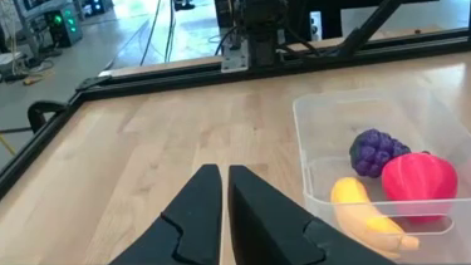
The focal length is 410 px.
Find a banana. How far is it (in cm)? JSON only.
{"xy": [366, 224], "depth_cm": 30.1}
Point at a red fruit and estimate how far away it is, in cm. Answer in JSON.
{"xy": [418, 175], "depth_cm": 34.0}
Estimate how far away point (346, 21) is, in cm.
109.6
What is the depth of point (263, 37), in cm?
72.1
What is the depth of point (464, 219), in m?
0.284
